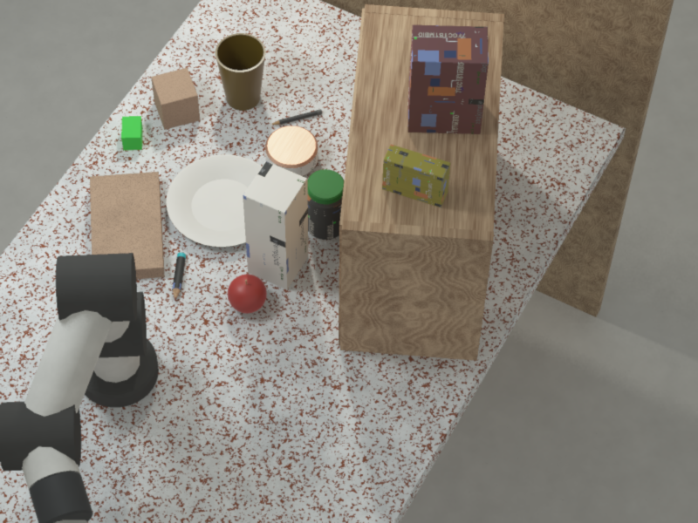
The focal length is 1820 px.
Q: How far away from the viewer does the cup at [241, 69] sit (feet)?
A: 9.8
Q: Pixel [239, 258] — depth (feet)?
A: 9.3
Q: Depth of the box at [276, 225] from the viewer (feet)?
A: 8.8
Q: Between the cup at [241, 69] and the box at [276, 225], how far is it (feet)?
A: 1.4
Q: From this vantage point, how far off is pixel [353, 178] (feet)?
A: 8.3
